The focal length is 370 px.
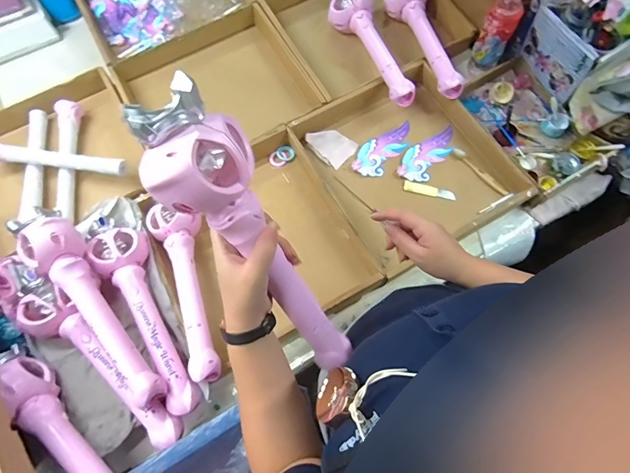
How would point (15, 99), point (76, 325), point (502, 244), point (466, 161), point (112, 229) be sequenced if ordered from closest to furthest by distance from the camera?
1. point (76, 325)
2. point (112, 229)
3. point (502, 244)
4. point (466, 161)
5. point (15, 99)

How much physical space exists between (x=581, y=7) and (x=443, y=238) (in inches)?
22.19

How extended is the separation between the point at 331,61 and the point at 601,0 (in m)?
0.520

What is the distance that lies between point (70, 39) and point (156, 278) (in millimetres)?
702

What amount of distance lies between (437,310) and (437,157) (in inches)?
21.16

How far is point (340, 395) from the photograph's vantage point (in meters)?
0.288

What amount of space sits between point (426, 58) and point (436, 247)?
555 mm

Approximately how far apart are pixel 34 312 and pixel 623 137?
112.8 cm

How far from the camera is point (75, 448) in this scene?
0.521 m

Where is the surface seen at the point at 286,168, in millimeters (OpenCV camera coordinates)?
(-60, -146, 792)

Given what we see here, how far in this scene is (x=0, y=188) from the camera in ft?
2.589

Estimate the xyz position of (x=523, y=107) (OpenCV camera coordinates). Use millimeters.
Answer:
(476, -294, 834)

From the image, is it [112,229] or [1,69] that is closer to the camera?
[112,229]

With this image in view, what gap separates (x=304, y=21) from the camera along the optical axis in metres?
0.893

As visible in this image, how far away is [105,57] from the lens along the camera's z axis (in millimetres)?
836

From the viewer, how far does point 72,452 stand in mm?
517

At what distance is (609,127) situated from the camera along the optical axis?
0.737 m

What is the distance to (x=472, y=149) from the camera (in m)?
0.806

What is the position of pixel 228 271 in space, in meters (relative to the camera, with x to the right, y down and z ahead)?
(-0.084, 0.035, 0.358)

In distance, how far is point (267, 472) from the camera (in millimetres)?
375

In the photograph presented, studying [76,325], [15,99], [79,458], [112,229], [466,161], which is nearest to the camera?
[79,458]

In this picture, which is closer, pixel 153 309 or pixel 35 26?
pixel 153 309
